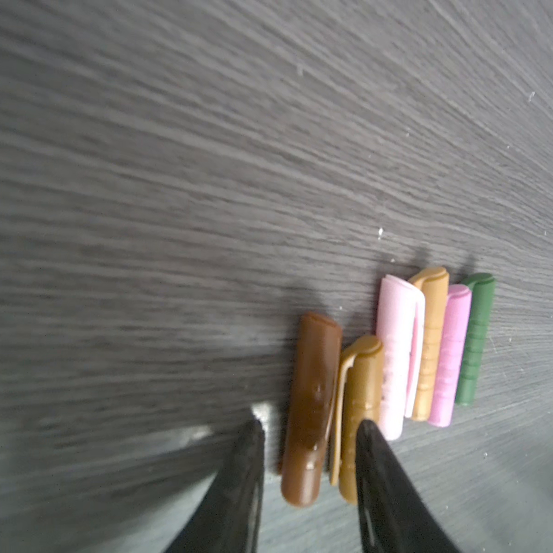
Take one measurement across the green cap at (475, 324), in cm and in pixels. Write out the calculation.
Physical size ≈ 5.8 cm
Edges: (471, 404), (479, 273)
Size in pixels = √((479 - 471)² + (404 - 273)²) = 131 px
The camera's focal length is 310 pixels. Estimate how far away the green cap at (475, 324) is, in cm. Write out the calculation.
Depth = focal length · physical size / size in pixels = 310 · 5.8 / 131 = 13.7 cm
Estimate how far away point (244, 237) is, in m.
0.085
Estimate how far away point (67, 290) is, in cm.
6.6
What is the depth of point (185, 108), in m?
0.073
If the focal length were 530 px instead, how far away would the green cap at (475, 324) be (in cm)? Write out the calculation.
Depth = focal length · physical size / size in pixels = 530 · 5.8 / 131 = 23.5 cm
